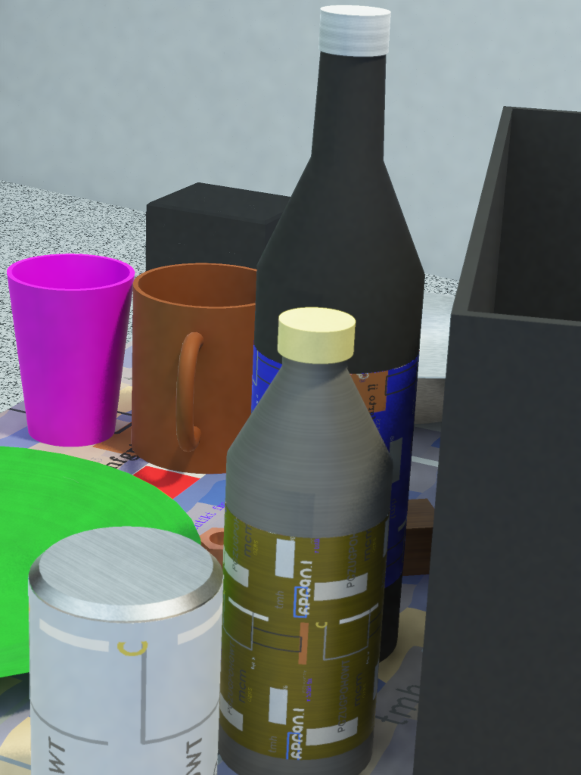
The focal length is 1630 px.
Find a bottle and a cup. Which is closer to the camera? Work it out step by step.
Bottle: at (304, 564), depth: about 63.9 cm
Cup: at (70, 343), depth: about 97.3 cm
Compare the depths: 63.9 < 97.3
Closer: bottle
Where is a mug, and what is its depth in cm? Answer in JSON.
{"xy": [191, 363], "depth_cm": 92.0}
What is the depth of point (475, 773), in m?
0.63
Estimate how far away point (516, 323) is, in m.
0.57
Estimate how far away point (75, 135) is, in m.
3.99
